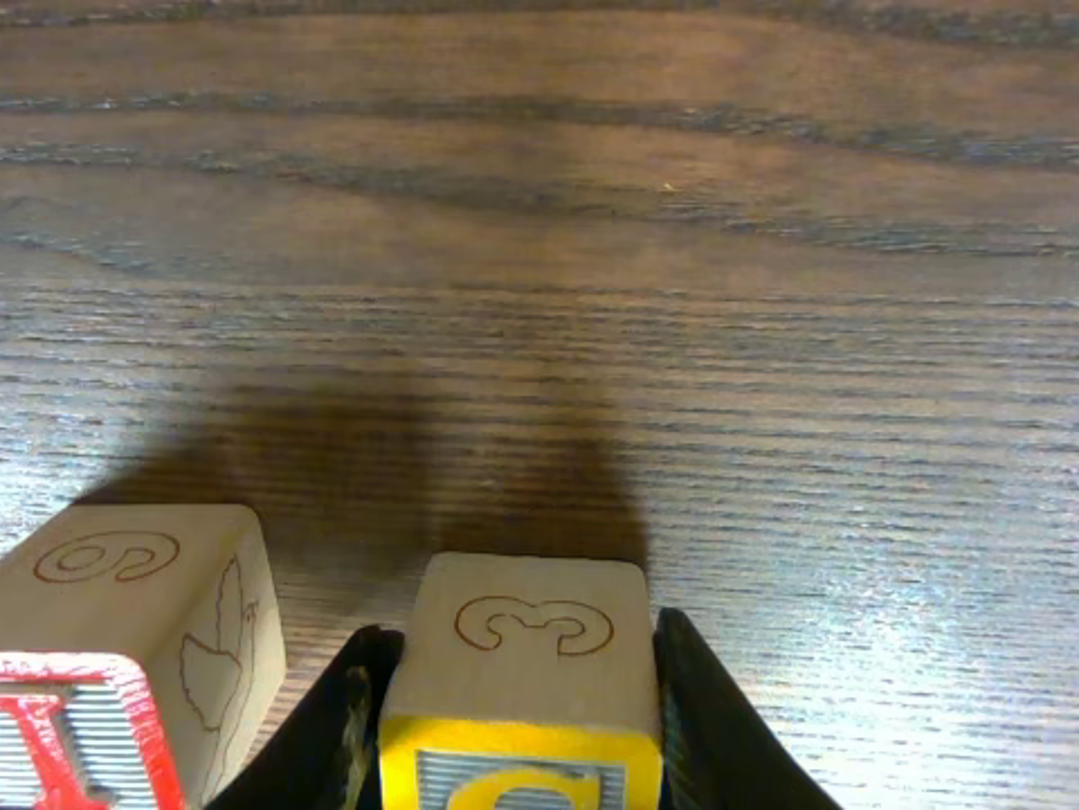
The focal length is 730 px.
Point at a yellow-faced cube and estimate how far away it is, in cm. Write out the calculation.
Pixel: (520, 705)
Opposite edges: (392, 681), (655, 681)
Size in pixels = 655 - 392 = 263 px
Physical size ≈ 2.9 cm
Distance = focal length × physical size / size in pixels = 730 × 2.9 / 263 = 8.0 cm
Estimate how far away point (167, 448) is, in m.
0.100
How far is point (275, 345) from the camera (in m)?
0.092
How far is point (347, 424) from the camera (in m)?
0.096
